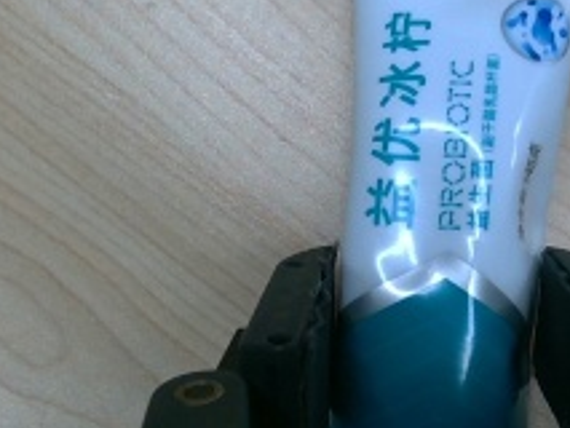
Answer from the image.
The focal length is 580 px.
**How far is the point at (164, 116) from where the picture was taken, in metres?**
Its depth is about 0.121 metres.

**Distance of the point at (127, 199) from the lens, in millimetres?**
Its depth is about 120 millimetres.

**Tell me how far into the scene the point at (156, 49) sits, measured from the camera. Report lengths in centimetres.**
Around 12.3 centimetres.

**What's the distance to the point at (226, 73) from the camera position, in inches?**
Looks like 4.7 inches.

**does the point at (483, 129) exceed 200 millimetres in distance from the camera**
no

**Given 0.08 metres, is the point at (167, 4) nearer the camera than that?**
no

